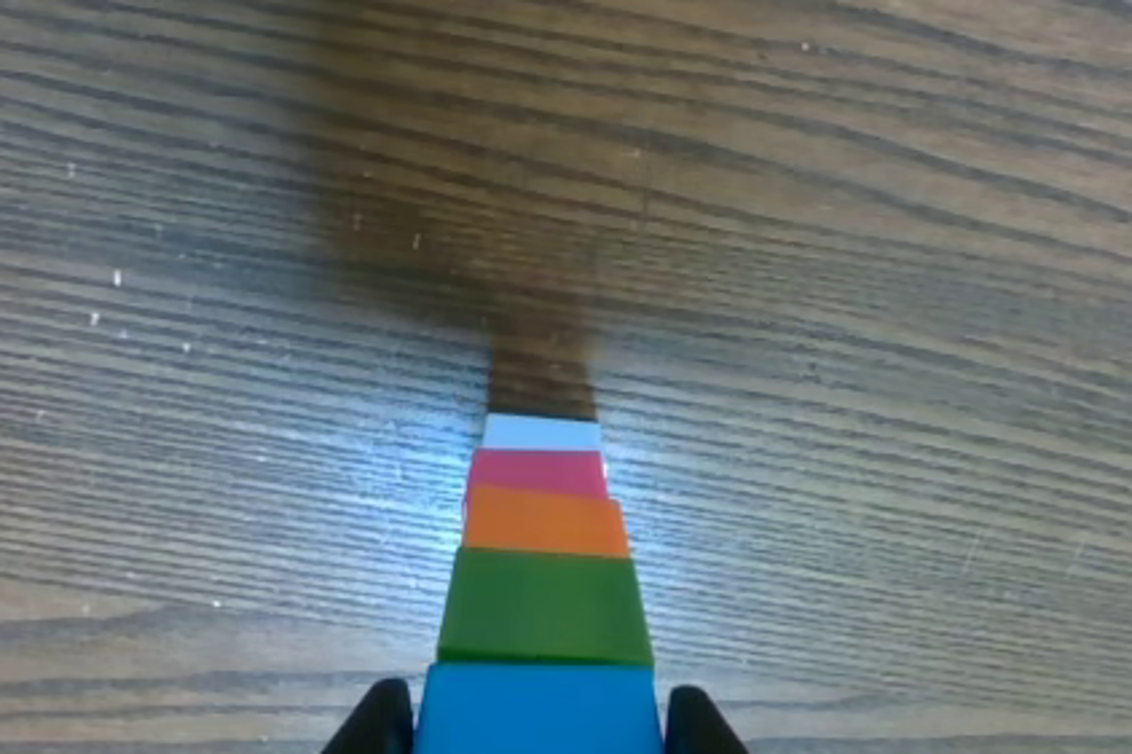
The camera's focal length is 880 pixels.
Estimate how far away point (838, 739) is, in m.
0.232
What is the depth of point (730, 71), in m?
0.176
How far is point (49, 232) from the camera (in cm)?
18.6
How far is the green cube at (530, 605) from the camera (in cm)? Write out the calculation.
Physical size ≈ 2.4 cm
Opposite edges: (447, 604), (643, 607)
Size in the image = sqrt((643 - 447)^2 + (607 - 604)^2) = 196 px
Distance = focal length * physical size / size in the image = 880 * 2.4 / 196 = 10.8 cm
